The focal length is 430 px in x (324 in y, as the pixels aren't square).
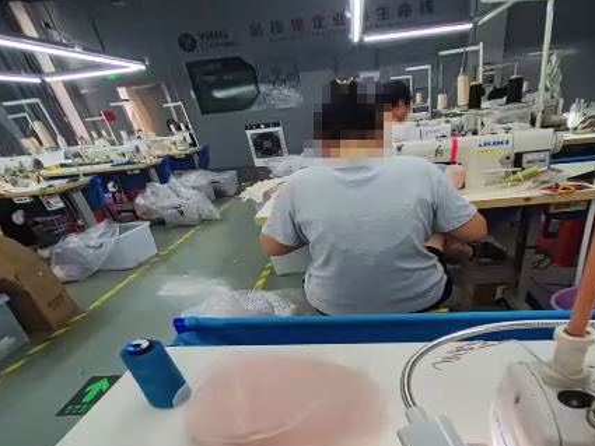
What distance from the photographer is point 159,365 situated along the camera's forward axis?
0.453 metres

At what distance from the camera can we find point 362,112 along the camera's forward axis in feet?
3.868

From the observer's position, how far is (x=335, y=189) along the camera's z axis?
3.370ft

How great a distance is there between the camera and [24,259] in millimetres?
2329

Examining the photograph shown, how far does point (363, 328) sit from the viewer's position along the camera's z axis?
2.154ft

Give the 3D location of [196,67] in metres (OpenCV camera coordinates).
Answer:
(-1.278, -2.529, 6.802)

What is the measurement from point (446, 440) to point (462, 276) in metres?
1.867

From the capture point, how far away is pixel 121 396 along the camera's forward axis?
19.69 inches

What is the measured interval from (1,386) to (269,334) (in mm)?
1823

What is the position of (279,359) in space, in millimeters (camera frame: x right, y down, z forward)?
(-22, 196, 449)

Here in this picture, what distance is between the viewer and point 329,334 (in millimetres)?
662

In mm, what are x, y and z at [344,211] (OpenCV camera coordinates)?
(106, -28, 1018)

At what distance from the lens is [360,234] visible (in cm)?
101.8

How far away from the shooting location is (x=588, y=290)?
15.6cm
